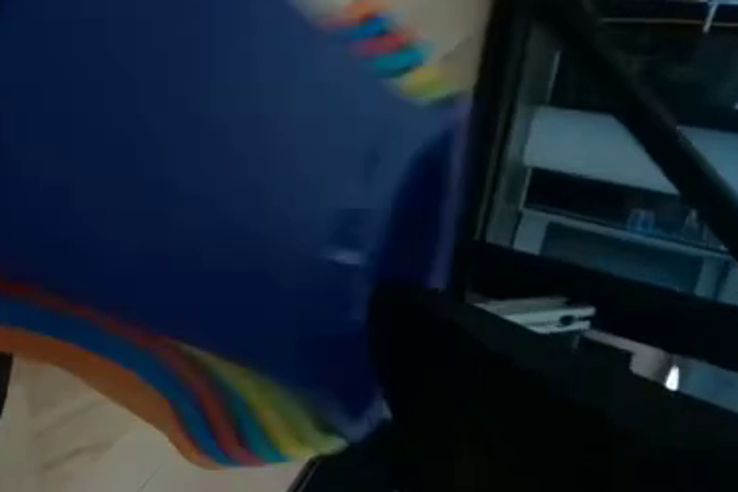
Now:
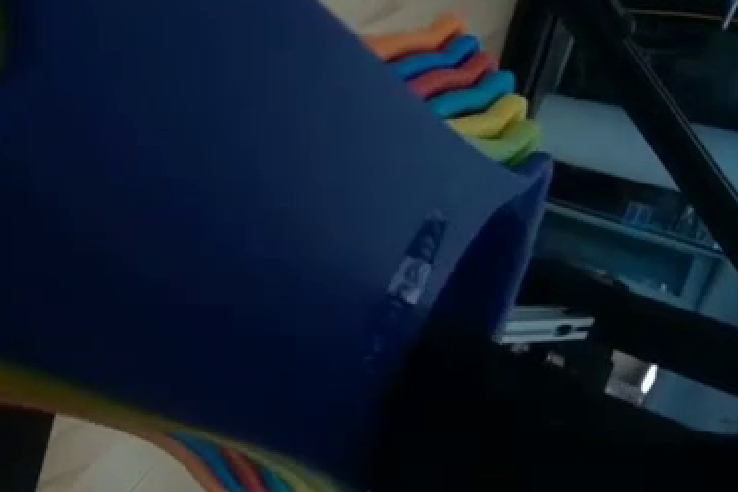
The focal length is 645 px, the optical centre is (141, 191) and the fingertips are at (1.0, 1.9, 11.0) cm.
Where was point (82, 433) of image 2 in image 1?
[101, 413]
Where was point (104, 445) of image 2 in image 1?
[122, 429]
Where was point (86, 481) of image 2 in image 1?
[107, 462]
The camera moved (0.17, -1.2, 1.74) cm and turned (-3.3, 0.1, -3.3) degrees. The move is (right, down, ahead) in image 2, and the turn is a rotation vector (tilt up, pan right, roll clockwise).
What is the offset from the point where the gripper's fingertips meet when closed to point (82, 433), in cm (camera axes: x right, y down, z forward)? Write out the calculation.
Same point in image 1: (101, 413)
Lens distortion: small
Corrected for the turn = (101, 413) rotated by (3.3, -0.1, 3.3) degrees = (89, 370)
Parallax in y = 370 − 433 = -63 px
Pixels from centre = 370 − 191 = 179 px
Depth = (focal length × move down − pixels from centre × move ahead) ÷ parallax = (645 × (-1.2) − 179 × 1.74) ÷ (-63) = (-774 − 311.46) ÷ (-63) = -1085.46 ÷ (-63) = 17.2 cm
Right of the camera = (x − centre x) × depth ÷ focal length = (82 − 141) × 17.2 ÷ 645 = -1.6 cm
Down from the camera = (y − centre y) × depth ÷ focal length = (433 − 191) × 17.2 ÷ 645 = 6.5 cm
From the fingertips = (right, down, depth) − fingertips = (-1.6, 6.5, 17.2) − (1.0, 1.9, 11.0) = (-2.6, 4.6, 6.2) cm
Would the fingertips close on that exact spot? no
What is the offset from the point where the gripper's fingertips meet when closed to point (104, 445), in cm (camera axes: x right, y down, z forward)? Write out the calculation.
Same point in image 1: (122, 429)
Lens distortion: small
Corrected for the turn = (122, 429) rotated by (3.3, -0.1, 3.3) degrees = (109, 386)
Parallax in y = 386 − 445 = -59 px
Pixels from centre = 386 − 191 = 195 px
Depth = (focal length × move down − pixels from centre × move ahead) ÷ parallax = (645 × (-1.2) − 195 × 1.74) ÷ (-59) = (-774 − 339.3) ÷ (-59) = -1113.3 ÷ (-59) = 18.9 cm
Right of the camera = (x − centre x) × depth ÷ focal length = (104 − 141) × 18.9 ÷ 645 = -1.1 cm
Down from the camera = (y − centre y) × depth ÷ focal length = (445 − 191) × 18.9 ÷ 645 = 7.4 cm
From the fingertips = (right, down, depth) − fingertips = (-1.1, 7.4, 18.9) − (1.0, 1.9, 11.0) = (-2.1, 5.5, 7.9) cm
Would the fingertips close on that exact spot? no
